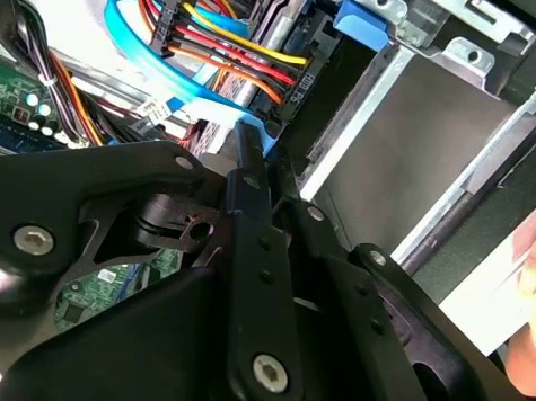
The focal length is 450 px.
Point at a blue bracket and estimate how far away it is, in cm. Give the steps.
Pixel: (356, 20)
Endpoints: (339, 11), (387, 39)
Apparent span = sqrt((387 - 339)**2 + (39 - 11)**2) = 56 px
Real span ~ 1.7 cm
Depth = focal length * real span / apparent span = 450 * 1.7 / 56 = 13.7 cm
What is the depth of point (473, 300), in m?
0.404
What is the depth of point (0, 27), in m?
0.193
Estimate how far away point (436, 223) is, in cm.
16.1
